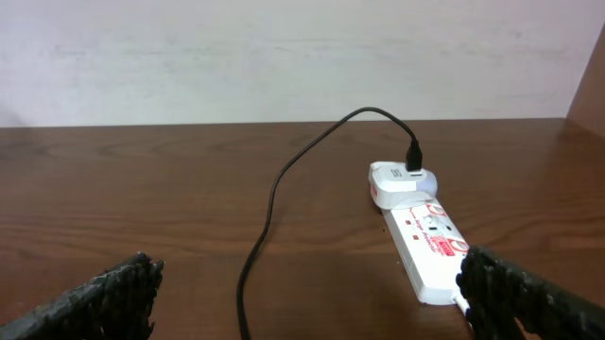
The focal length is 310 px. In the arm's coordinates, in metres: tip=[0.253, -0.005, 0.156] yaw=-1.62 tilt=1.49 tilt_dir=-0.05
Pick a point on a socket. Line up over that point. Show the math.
Socket: at (428, 247)
Spot straight below the gripper: below the image
Error right in the image ≈ 0.122 m
Error up in the image ≈ 0.155 m
Image right, in the arm's axes = (cos(yaw), sin(yaw)) = (cos(-1.62), sin(-1.62)) = (-0.049, -0.999)
Image up, in the arm's axes = (-sin(yaw), cos(yaw)) = (0.999, -0.049)
Move = error right × image right + error up × image up = 0.122 × (-0.049, -0.999) + 0.155 × (0.999, -0.049) = (0.149, -0.129) m
New position = tip + move = (0.253, -0.005) + (0.149, -0.129) = (0.402, -0.134) m
Length of the move = √(0.149² + (-0.129)²) = 0.197 m
Lined up before the move (within 0.02 m)? 0.197 ≥ 0.02, so no
